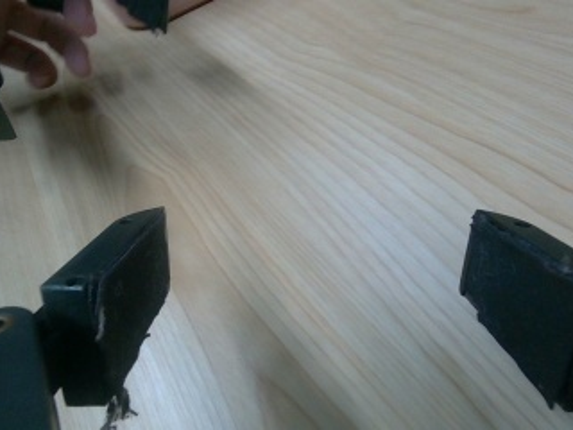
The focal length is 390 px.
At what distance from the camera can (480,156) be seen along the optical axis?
160 millimetres

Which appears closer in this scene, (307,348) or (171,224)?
(307,348)

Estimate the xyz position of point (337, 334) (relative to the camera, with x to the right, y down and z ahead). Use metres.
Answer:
(0.017, 0.039, 0.127)

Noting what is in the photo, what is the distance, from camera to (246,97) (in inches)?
8.44

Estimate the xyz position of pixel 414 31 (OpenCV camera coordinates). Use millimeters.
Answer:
(73, -105, 224)

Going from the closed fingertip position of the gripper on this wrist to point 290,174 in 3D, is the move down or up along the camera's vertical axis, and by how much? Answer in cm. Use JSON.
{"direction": "up", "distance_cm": 2.4}

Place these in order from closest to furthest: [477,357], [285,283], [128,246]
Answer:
[128,246] < [477,357] < [285,283]

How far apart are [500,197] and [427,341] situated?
64 mm

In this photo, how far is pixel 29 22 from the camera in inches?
8.18

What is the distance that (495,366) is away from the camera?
0.372ft

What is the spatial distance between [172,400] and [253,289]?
45 mm

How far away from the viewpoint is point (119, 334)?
7.0cm

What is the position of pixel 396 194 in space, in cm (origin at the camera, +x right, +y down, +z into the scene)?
(4.4, -0.8, 15.7)

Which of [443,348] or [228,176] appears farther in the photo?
[228,176]

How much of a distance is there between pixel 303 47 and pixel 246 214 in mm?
126

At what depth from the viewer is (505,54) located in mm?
196

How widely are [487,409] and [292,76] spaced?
180mm

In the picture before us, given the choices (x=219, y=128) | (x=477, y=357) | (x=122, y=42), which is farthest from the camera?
(x=122, y=42)

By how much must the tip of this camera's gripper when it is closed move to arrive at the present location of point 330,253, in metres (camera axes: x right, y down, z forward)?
(0.010, 0.008, 0.033)

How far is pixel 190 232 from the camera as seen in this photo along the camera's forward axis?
0.537 feet

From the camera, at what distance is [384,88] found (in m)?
0.198

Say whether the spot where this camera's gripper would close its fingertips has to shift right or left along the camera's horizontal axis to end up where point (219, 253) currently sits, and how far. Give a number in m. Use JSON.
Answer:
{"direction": "left", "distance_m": 0.033}

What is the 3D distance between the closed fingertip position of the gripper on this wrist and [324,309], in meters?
0.033

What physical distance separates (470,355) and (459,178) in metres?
0.070

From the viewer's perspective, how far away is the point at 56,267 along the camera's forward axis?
0.165 meters

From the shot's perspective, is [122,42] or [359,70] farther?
[122,42]

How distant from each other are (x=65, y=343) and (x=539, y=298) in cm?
8.5
